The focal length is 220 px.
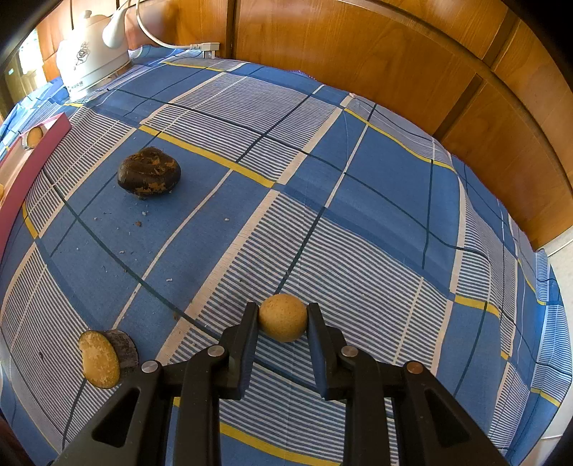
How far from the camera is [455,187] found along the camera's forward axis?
7.19 inches

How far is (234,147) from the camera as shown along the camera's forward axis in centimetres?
17.1

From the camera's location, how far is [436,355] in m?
0.126

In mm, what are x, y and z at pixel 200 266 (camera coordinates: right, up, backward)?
(-51, -10, -129)

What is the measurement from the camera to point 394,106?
0.249m

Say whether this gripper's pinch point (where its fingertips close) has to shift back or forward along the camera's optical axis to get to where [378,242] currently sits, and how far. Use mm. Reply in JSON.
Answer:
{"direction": "forward", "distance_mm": 25}

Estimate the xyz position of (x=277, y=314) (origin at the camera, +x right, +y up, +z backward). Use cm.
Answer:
(-0.2, -3.2, -10.7)

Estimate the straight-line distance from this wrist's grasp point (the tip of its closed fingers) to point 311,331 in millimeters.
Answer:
33

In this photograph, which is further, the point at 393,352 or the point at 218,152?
the point at 218,152

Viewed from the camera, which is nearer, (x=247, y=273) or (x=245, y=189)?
(x=247, y=273)

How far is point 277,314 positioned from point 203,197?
98mm

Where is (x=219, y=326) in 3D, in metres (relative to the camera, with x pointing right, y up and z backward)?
(-0.036, -0.043, -0.117)

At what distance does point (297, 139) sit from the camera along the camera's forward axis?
18.4cm

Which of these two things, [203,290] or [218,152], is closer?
[203,290]

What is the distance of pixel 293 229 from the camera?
0.485 ft

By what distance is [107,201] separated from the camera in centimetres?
13.4

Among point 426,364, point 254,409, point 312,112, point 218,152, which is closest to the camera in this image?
point 254,409

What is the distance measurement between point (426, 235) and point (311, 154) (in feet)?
0.412

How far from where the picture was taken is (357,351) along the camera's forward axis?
3.08 inches

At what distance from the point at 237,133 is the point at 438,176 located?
22.2 centimetres

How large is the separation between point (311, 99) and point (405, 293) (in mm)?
233

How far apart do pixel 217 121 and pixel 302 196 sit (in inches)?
4.70

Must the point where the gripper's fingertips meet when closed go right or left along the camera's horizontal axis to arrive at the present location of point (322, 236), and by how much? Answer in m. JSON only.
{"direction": "right", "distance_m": 0.027}

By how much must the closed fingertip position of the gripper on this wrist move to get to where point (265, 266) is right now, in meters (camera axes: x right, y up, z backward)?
(-0.011, 0.027, -0.006)

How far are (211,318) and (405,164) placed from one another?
234 millimetres

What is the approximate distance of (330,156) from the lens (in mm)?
182

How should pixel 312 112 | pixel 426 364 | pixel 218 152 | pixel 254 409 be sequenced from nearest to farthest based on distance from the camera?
pixel 254 409 < pixel 426 364 < pixel 218 152 < pixel 312 112
